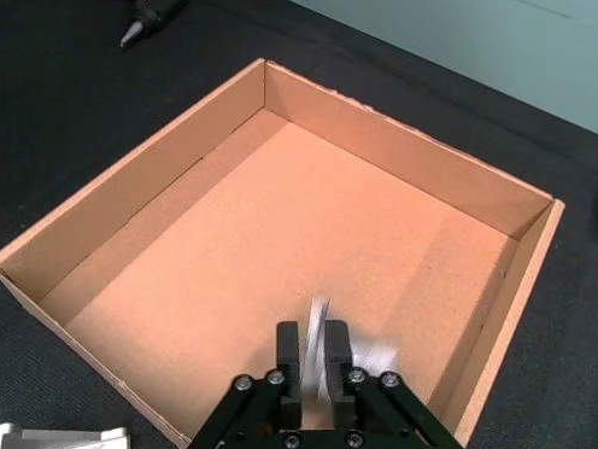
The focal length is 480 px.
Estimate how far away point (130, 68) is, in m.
0.370
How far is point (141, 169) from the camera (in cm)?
26.2
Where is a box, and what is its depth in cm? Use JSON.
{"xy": [282, 193], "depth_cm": 29.1}
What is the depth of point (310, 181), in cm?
29.9
